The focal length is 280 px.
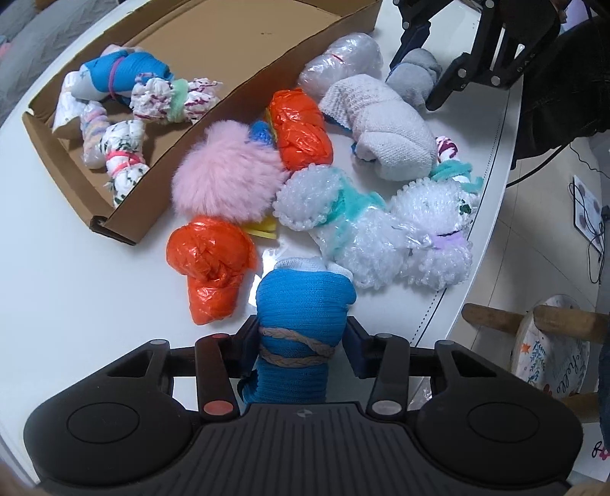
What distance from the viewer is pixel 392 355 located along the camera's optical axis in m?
0.085

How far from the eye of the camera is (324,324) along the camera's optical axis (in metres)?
0.122

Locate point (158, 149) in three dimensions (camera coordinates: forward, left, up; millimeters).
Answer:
(167, 99, 77)

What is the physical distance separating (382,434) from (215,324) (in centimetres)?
11.9

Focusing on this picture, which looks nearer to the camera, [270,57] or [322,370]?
[322,370]

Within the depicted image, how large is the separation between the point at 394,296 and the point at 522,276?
103.3 centimetres

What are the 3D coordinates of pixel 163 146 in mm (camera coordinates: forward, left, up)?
(166, 96, 79)

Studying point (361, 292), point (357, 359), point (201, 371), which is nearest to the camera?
point (201, 371)

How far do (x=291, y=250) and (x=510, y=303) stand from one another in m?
1.027

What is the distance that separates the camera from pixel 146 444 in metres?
0.044

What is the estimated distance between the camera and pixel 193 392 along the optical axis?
14.3 cm

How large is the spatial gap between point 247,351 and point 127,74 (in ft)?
0.650

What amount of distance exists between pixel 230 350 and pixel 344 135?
0.147 metres

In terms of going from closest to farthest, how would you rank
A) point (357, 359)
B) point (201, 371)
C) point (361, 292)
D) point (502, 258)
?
point (201, 371), point (357, 359), point (361, 292), point (502, 258)

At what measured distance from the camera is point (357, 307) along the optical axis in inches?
5.93

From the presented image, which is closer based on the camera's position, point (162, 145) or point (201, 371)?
point (201, 371)

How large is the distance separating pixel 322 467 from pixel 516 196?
1.225 metres

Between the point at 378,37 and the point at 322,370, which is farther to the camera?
the point at 378,37

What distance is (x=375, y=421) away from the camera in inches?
2.23

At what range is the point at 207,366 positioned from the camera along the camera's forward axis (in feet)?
0.258

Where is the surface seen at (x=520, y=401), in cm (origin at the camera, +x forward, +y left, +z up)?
(5.1, -5.9, -3.8)

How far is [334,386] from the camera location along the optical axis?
0.485ft

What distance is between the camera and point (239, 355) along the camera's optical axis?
95 millimetres
